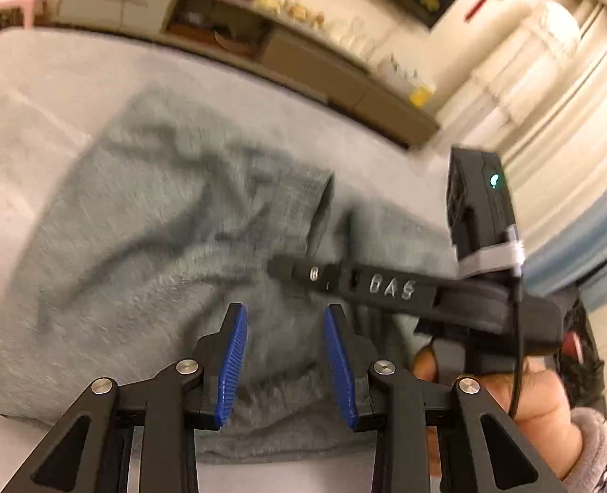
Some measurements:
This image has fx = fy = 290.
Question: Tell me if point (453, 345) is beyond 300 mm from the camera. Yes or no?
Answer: no

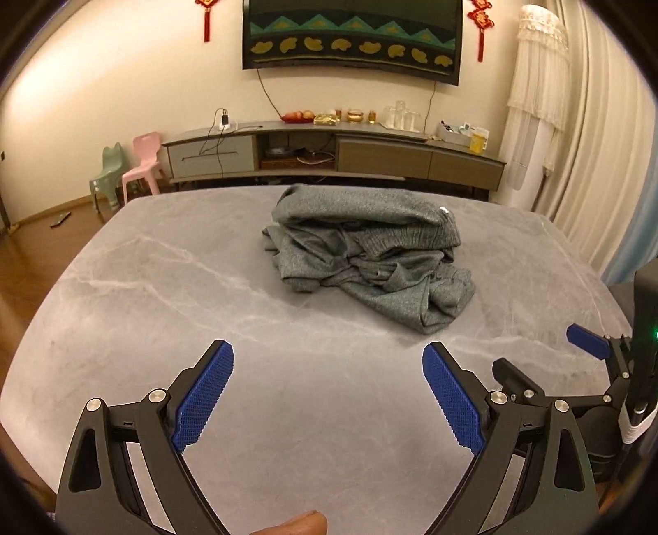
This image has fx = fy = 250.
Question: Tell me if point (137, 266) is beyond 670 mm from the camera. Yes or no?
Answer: no

